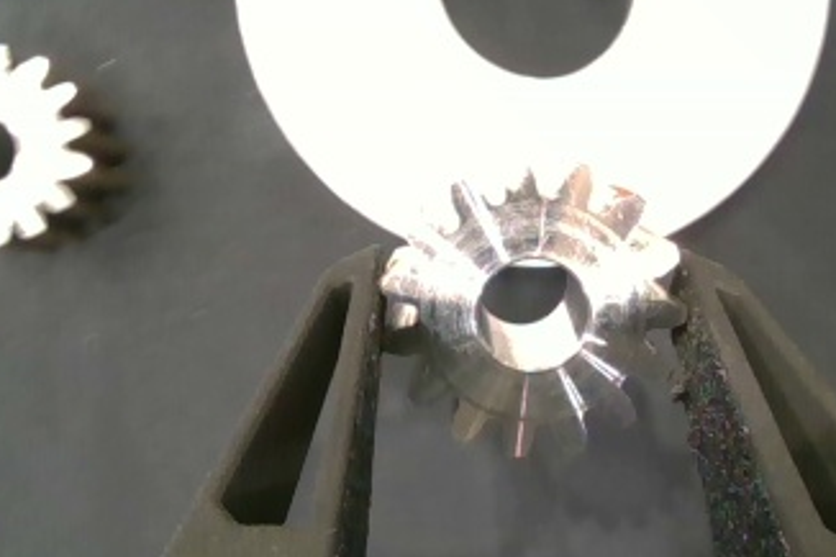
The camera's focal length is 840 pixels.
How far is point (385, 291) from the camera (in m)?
0.11
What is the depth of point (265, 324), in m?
0.20
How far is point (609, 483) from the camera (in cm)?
20.7
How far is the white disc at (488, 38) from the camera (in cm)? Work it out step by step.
True size ≈ 13.7 cm
Edges: (244, 38), (821, 38)
Apparent size = 821 − 244 = 577 px
Distance from the camera = focal length × true size ÷ apparent size = 840 × 13.7 ÷ 577 = 19.9 cm
